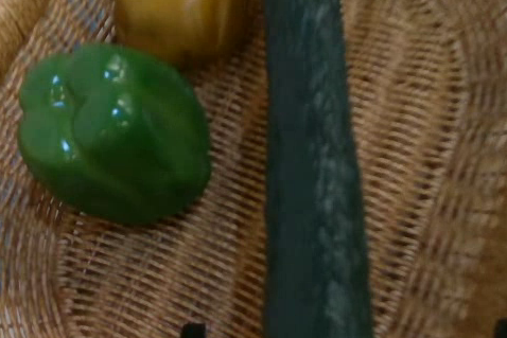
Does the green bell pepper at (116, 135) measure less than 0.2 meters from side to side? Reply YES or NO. YES
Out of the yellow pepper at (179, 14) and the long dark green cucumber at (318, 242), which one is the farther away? yellow pepper
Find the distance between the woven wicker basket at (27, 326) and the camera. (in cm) 30.7
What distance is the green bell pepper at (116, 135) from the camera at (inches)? 10.1
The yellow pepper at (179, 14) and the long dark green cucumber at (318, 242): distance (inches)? 5.7
